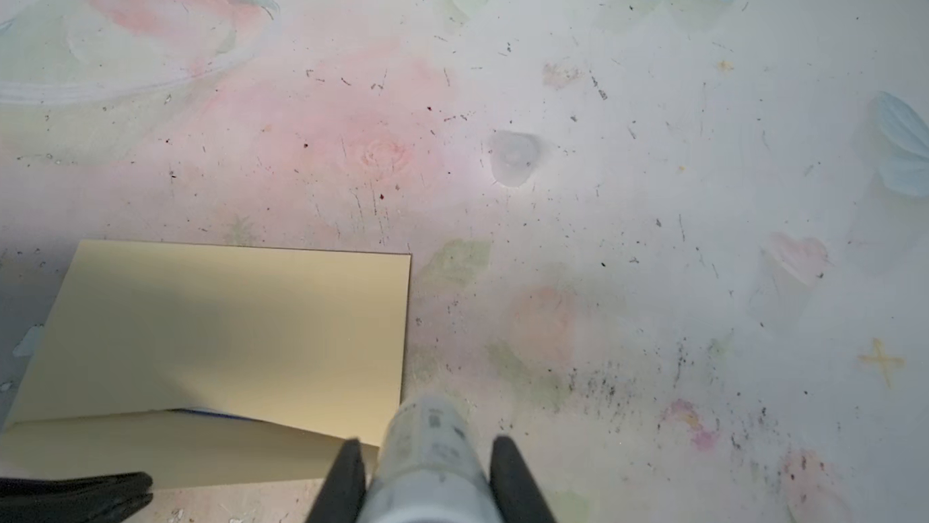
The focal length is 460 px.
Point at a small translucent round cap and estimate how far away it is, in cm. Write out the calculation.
Location: (514, 156)
Edge pixels: (510, 187), (518, 132)
Apparent size = sqrt((518 - 510)**2 + (187 - 132)**2) = 56 px
True size ~ 4.1 cm
Distance = focal length * true size / apparent size = 460 * 4.1 / 56 = 33.7 cm
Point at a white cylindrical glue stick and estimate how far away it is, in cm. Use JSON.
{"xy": [425, 484], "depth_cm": 7.3}
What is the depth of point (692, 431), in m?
0.256
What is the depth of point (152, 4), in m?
0.393
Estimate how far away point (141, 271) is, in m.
0.295
